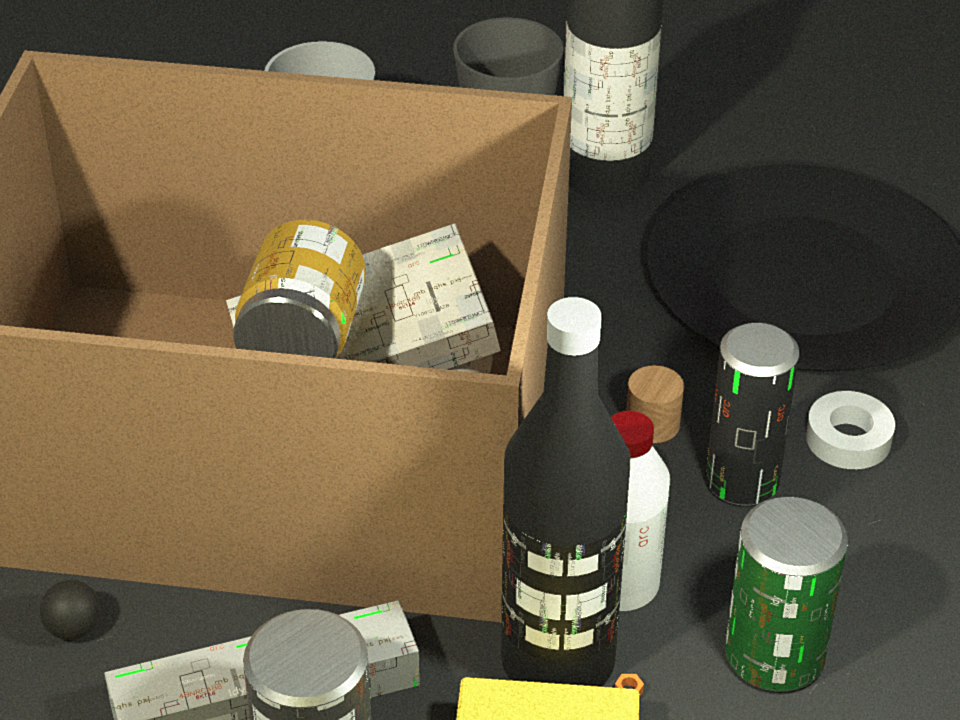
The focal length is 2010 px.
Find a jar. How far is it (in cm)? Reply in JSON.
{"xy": [301, 291], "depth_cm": 132.0}
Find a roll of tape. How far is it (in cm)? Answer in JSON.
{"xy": [848, 445], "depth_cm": 144.9}
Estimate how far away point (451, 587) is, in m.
1.33
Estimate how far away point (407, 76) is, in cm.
182.0
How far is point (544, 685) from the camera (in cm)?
126.8
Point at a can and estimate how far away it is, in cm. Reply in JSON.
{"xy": [751, 413], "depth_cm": 136.4}
